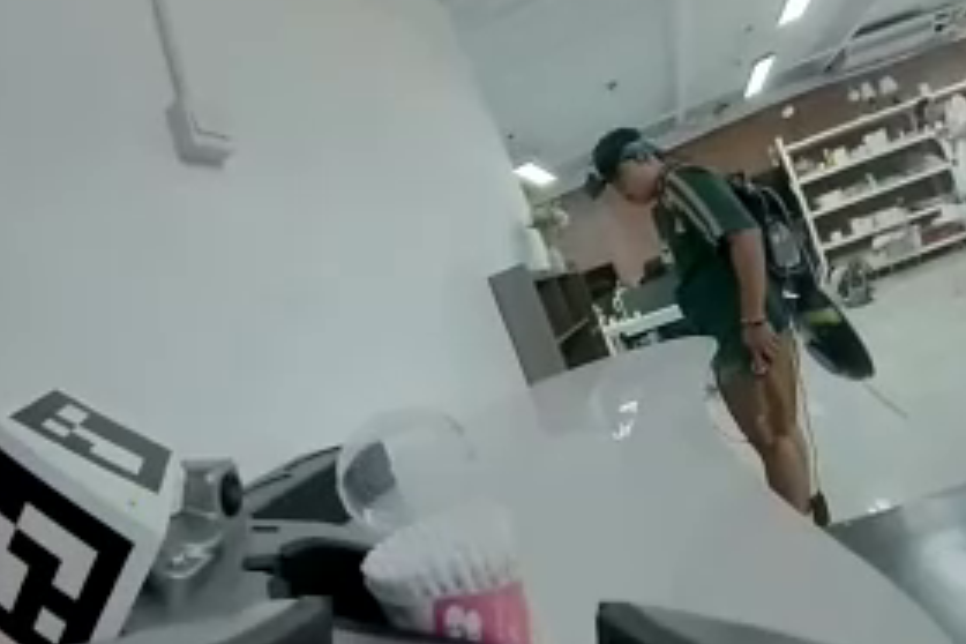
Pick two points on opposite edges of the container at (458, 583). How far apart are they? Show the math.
True span ≈ 4.9 cm
Edges: (382, 605), (521, 576)
Span in pixels = √((521 - 382)² + (605 - 576)²) = 142 px
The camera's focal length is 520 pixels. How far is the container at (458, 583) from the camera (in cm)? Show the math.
Distance = focal length · true span / span in pixels = 520 · 4.9 / 142 = 17.9 cm
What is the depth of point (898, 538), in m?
1.123
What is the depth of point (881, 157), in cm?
408.8
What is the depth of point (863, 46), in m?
4.114
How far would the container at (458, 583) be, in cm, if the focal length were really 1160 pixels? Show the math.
Distance = focal length · true span / span in pixels = 1160 · 4.9 / 142 = 40.0 cm
